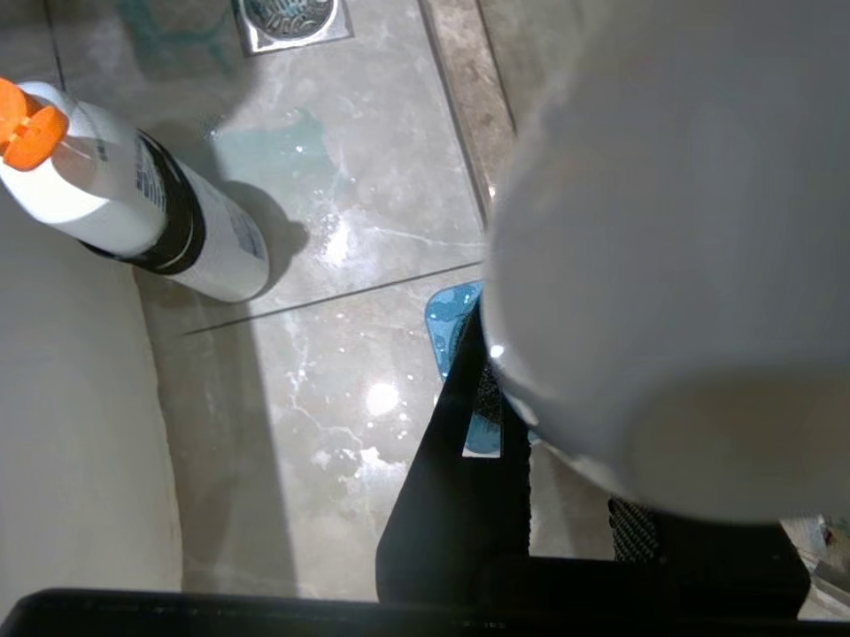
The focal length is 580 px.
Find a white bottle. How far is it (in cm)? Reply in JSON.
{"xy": [90, 175], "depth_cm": 26.5}
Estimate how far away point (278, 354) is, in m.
0.493
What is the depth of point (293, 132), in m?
0.516
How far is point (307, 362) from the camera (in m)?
0.496
